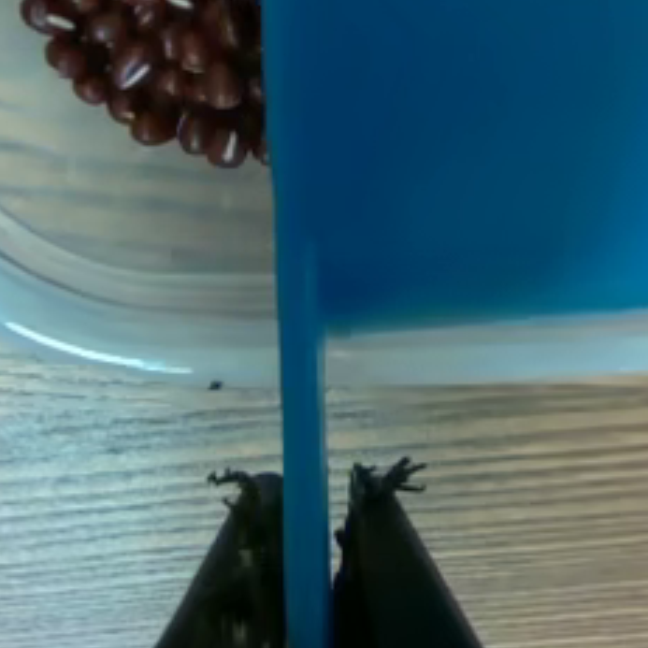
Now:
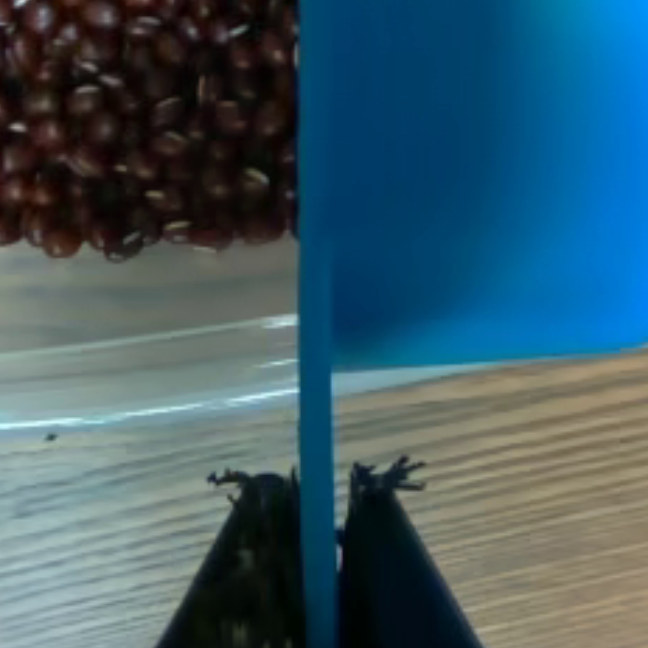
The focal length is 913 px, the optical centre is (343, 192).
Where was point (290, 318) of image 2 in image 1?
hidden
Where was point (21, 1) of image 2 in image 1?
out of view
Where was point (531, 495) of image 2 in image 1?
out of view
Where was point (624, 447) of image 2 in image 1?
out of view
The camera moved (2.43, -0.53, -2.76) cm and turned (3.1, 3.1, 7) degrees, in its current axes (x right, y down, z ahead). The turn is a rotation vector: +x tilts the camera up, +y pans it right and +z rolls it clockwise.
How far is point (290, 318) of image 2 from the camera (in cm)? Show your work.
In image 1: hidden, so can't triangulate
Depth ≈ 20.8 cm
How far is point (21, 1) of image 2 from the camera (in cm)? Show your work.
In image 1: out of view, so can't triangulate
Depth ≈ 15.5 cm
